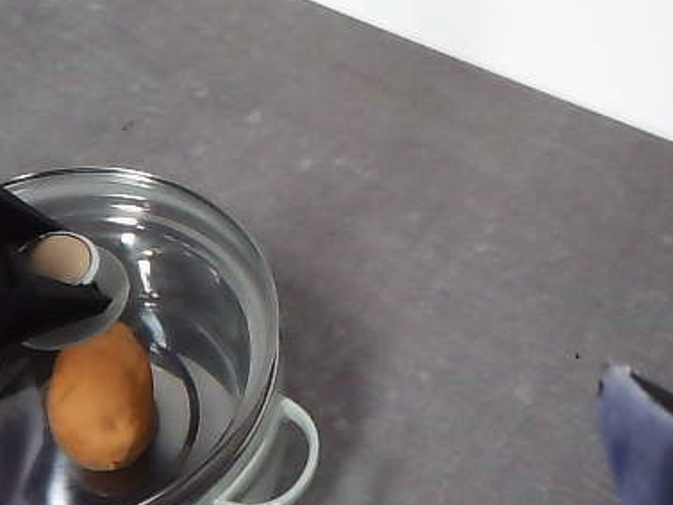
I need to know which of the orange-brown potato near x=102, y=397 and the spot at pixel x=634, y=425 is farther from the camera. Answer: the orange-brown potato near x=102, y=397
Compare the depth of the spot at pixel x=423, y=82 and the spot at pixel x=104, y=379. Which is farther? Answer: the spot at pixel x=423, y=82
I want to know how far the spot at pixel x=284, y=334 is from the camera. In inches, please. Answer: 25.0 inches
Range to the spot at pixel x=570, y=270? In inches, please. Answer: 27.2 inches
Is the spot at pixel x=182, y=336 more remote from the camera than the spot at pixel x=582, y=186? Answer: no
I want to know how far the orange-brown potato near x=102, y=397 is from the spot at pixel x=104, y=379. In inches, please. Answer: 0.4 inches
